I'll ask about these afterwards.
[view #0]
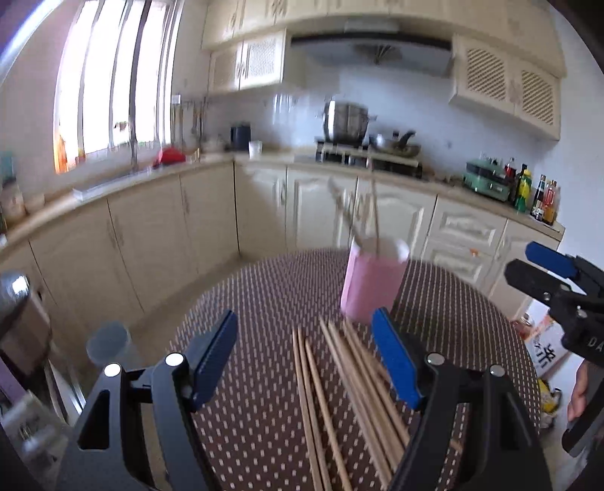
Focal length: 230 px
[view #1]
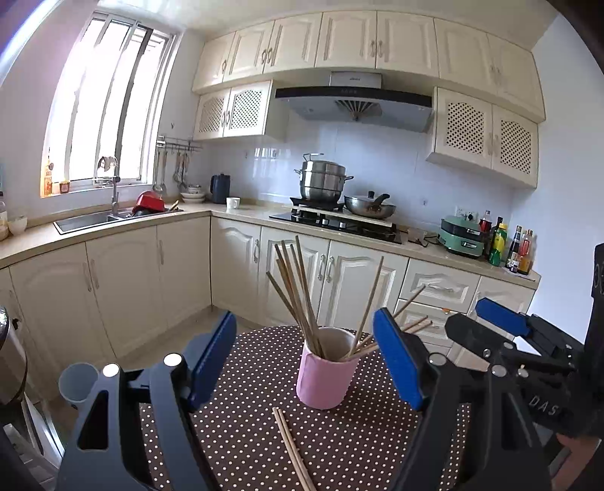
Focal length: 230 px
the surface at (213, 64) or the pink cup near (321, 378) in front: the pink cup near (321, 378)
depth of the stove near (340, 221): 1.441 m
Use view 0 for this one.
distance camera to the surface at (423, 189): 1.038 m
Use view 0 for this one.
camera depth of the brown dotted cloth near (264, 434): 0.199 m
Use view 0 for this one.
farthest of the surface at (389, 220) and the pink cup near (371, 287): the surface at (389, 220)
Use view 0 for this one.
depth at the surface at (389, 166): 1.257 m
